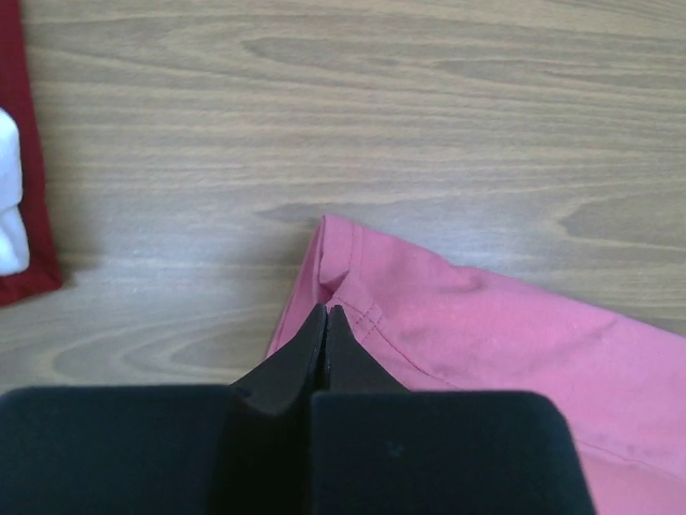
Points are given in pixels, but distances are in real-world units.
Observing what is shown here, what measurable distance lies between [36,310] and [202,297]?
0.264 ft

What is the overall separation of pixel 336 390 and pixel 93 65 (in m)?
0.228

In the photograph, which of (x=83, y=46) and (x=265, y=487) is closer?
(x=265, y=487)

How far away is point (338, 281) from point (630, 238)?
0.663ft

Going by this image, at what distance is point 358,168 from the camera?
24.3cm

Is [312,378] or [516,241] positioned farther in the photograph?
[516,241]

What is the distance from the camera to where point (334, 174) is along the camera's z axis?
0.787 ft

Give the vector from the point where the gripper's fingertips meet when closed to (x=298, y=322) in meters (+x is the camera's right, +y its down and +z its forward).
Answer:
(-0.020, 0.014, 0.082)

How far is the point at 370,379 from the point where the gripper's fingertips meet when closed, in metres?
0.067

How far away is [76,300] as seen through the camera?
0.213 metres

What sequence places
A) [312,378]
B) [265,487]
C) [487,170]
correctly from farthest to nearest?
[487,170] → [312,378] → [265,487]

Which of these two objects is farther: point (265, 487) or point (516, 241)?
point (516, 241)

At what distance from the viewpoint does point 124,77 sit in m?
0.219

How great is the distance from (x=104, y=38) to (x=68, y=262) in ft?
0.389

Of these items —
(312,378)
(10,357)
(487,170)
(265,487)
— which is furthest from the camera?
(487,170)

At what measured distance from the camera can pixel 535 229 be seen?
0.867 feet

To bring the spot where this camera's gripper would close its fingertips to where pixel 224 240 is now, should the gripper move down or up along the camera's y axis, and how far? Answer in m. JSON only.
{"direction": "up", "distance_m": 0.031}

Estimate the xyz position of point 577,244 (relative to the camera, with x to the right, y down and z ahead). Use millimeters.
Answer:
(150, -12, 270)

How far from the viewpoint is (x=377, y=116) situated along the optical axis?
245 mm

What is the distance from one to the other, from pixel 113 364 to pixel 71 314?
0.107 ft

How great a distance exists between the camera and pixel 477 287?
0.249 m

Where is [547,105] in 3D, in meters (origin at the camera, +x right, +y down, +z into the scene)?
(0.129, -0.101, 0.267)

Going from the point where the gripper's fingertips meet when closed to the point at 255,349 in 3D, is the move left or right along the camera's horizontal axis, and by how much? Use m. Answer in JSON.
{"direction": "left", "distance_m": 0.043}

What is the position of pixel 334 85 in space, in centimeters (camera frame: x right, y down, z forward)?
(-0.6, -10.2, 24.1)

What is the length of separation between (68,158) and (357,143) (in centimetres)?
15.3

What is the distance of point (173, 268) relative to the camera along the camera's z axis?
0.223m

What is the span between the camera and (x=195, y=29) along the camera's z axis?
226 millimetres
